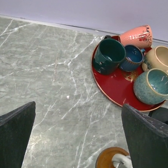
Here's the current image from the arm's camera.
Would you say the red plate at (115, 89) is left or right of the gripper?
right
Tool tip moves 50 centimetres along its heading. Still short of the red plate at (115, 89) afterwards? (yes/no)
no
